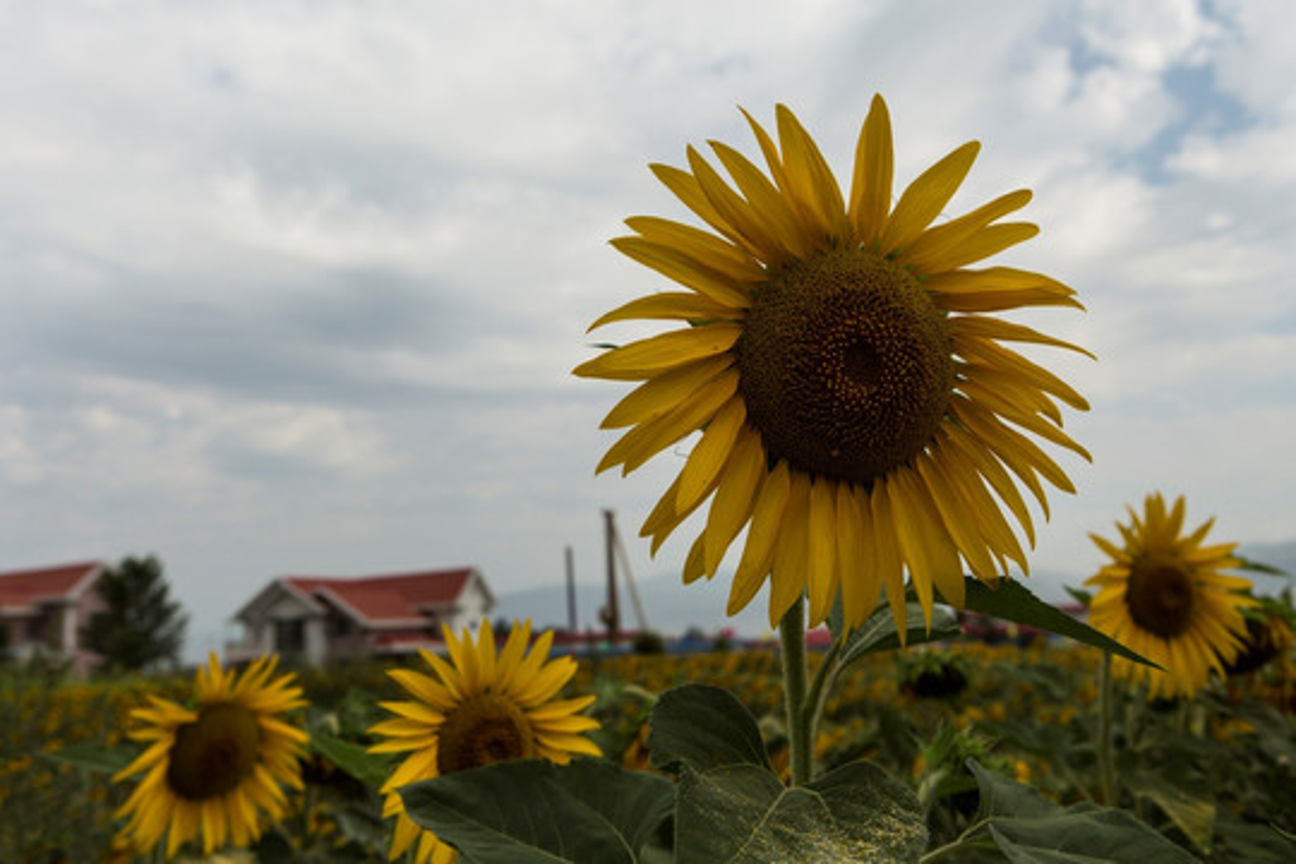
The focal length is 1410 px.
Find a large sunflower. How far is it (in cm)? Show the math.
Location: (841, 375)
Edge pixels: (750, 121), (932, 601)
Apparent span = √((932 − 750)² + (601 − 121)²) = 513 px
Actual span ≈ 28.4 cm
Distance from the camera = focal length × actual span / apparent span = 1410 × 28.4 / 513 = 78.1 cm
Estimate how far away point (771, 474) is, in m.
0.78
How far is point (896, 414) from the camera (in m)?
0.79
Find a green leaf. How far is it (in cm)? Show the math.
Location: (1038, 615)
Edge pixels: (966, 586), (1158, 666)
Apparent span = √((1158 − 966)² + (666 − 586)²) = 208 px
Actual span ≈ 10.8 cm
Distance from the camera = focal length × actual span / apparent span = 1410 × 10.8 / 208 = 73.2 cm
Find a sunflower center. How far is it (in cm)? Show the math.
Location: (846, 366)
Edge pixels: (829, 253), (860, 481)
Apparent span = √((860 − 829)² + (481 − 253)²) = 230 px
Actual span ≈ 12.8 cm
Distance from the camera = focal length × actual span / apparent span = 1410 × 12.8 / 230 = 78.5 cm
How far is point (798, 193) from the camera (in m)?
0.77
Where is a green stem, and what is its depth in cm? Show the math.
Location: (795, 690)
Edge pixels: (793, 603), (800, 783)
Apparent span = √((800 − 793)² + (783 − 603)²) = 180 px
Actual span ≈ 10.3 cm
Distance from the camera = focal length × actual span / apparent span = 1410 × 10.3 / 180 = 80.7 cm
